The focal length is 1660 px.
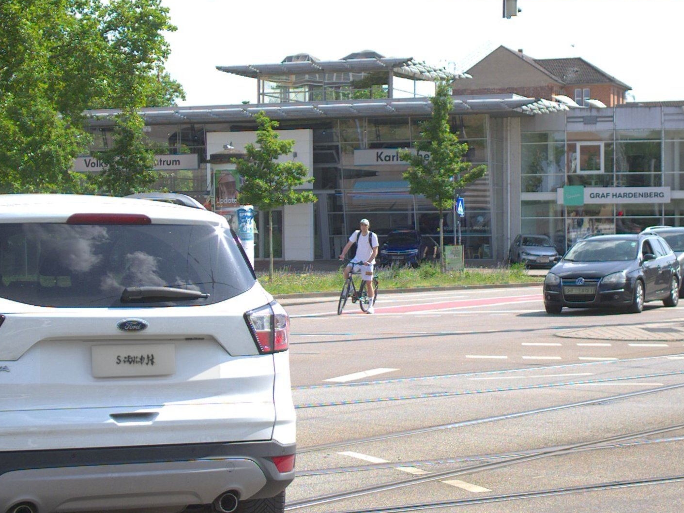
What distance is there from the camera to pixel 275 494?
21.8ft

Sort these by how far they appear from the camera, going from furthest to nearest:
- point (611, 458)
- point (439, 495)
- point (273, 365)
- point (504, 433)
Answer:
point (504, 433) → point (611, 458) → point (439, 495) → point (273, 365)

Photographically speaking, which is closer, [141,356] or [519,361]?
[141,356]

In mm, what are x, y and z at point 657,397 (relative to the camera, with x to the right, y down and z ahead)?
(2898, 1286, 15319)

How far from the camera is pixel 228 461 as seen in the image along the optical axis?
6403 mm

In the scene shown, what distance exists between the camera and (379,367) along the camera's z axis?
18376 millimetres

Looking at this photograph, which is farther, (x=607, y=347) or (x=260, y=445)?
(x=607, y=347)

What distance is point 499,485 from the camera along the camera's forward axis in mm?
9899

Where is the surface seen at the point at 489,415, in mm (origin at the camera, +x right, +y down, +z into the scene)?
(1209, 1305, 13683)

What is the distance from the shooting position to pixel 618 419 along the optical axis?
13.4 metres

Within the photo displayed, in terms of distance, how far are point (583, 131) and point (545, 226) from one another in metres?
4.81

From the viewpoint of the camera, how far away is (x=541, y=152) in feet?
257

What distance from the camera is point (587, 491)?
974cm

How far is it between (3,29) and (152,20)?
5.55 meters

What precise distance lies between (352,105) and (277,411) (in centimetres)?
6877

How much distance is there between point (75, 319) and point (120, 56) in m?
48.1

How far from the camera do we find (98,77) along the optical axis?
5414cm

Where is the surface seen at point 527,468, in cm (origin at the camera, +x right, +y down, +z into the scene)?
(118, 135, 1062)

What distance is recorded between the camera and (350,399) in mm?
15117

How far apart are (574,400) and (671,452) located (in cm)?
351

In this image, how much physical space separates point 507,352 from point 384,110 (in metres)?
56.2

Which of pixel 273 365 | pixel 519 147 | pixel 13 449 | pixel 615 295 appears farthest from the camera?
pixel 519 147

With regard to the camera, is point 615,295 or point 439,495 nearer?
point 439,495
